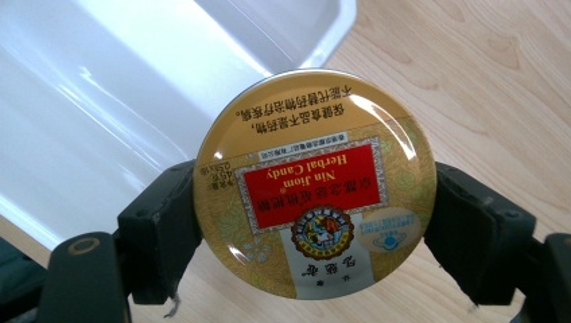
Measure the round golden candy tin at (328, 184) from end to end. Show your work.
Physical size ~ 6.5 cm
Edge pixels: (194, 184), (435, 184)
Apparent size = 435 - 194 = 241 px
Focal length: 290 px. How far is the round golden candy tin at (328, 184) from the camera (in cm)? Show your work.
Distance from the camera = focal length * physical size / apparent size = 290 * 6.5 / 241 = 7.8 cm
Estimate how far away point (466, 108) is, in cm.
26.1
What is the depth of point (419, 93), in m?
0.257
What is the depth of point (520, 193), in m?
0.272
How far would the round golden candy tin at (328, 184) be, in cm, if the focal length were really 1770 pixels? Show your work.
Distance from the camera = focal length * physical size / apparent size = 1770 * 6.5 / 241 = 47.7 cm
